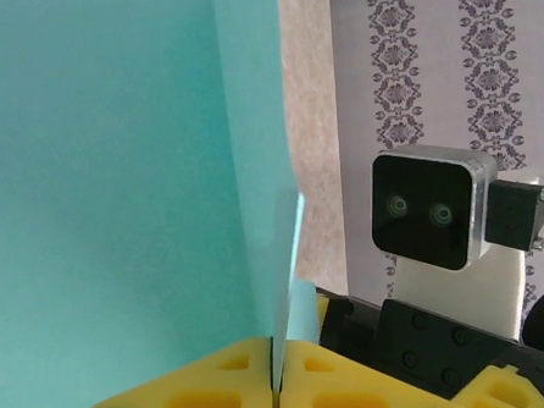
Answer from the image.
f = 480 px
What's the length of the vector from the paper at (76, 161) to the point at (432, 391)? 6.1 inches
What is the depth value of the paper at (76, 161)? 6.8 inches
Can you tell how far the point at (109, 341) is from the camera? 6.8 inches
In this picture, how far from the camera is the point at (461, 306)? 7.1 inches
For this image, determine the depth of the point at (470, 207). 6.4 inches
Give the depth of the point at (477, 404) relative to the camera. 5.1 inches
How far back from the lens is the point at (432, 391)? 7.0 inches
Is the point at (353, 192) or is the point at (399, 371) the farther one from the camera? the point at (353, 192)
